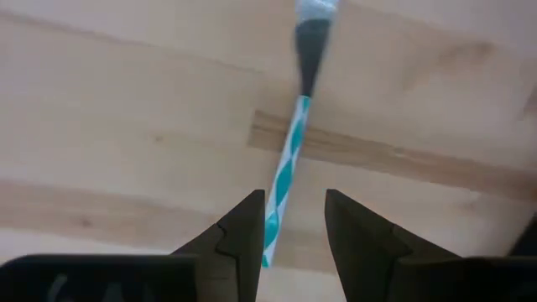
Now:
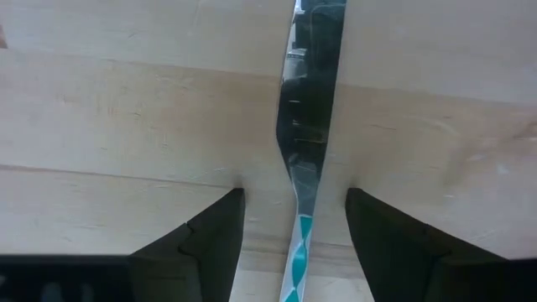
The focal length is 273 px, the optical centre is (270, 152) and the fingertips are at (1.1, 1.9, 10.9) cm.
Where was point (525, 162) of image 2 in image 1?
[451, 76]
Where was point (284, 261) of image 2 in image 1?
[281, 143]
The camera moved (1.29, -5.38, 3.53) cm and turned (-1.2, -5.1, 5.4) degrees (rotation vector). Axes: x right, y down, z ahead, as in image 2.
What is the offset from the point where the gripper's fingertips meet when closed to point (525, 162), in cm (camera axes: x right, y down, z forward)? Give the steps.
Same point in image 1: (451, 76)
Lens distortion: small
With the camera's turn undone = (451, 76) rotated by (1.2, 5.1, -5.4) degrees = (481, 45)
Shift in y = 45 - 162 = -117 px
Pixels from centre = 45 - 152 = -107 px
Depth = (focal length · move down - pixels from centre · move ahead) / shift = (273 · (-5.38) - (-107) · 3.53) / (-117) = (-1468.74 - (-377.71)) / (-117) = -1091.03 / (-117) = 9.3 cm
Right of the camera = (x - centre x) · depth / focal length = (525 - 270) · 9.3 / 273 = 8.7 cm
Down from the camera = (y - centre y) · depth / focal length = (162 - 152) · 9.3 / 273 = 0.3 cm
From the fingertips = (right, down, depth) - fingertips = (8.7, 0.3, 9.3) - (1.1, 1.9, 10.9) = (7.6, -1.6, -1.6) cm
Would the fingertips close on that exact spot? no
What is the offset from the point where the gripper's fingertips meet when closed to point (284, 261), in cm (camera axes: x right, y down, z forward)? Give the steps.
Same point in image 1: (281, 143)
Lens distortion: small
With the camera's turn undone = (281, 143) rotated by (1.2, 5.1, -5.4) degrees = (304, 135)
Shift in y = 135 - 261 = -126 px
Pixels from centre = 135 - 152 = -17 px
Depth = (focal length · move down - pixels from centre · move ahead) / shift = (273 · (-5.38) - (-17) · 3.53) / (-126) = (-1468.74 - (-60.01)) / (-126) = -1408.73 / (-126) = 11.2 cm
Right of the camera = (x - centre x) · depth / focal length = (284 - 270) · 11.2 / 273 = 0.6 cm
Down from the camera = (y - centre y) · depth / focal length = (261 - 152) · 11.2 / 273 = 4.5 cm
From the fingertips = (right, down, depth) - fingertips = (0.6, 4.5, 11.2) - (1.1, 1.9, 10.9) = (-0.5, 2.6, 0.3) cm
Would the fingertips close on that exact spot? no
